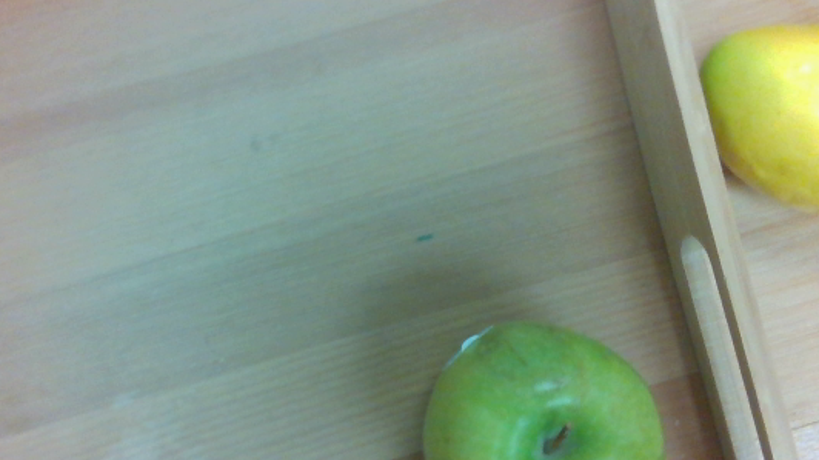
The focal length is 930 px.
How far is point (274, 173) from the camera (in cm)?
29.5
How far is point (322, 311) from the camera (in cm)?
29.4
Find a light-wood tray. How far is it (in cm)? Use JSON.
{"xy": [701, 293], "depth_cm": 28.6}
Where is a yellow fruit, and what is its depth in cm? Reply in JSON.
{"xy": [768, 111], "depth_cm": 27.3}
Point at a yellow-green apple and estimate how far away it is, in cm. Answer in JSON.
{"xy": [544, 445], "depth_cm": 24.6}
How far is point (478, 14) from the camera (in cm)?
30.0
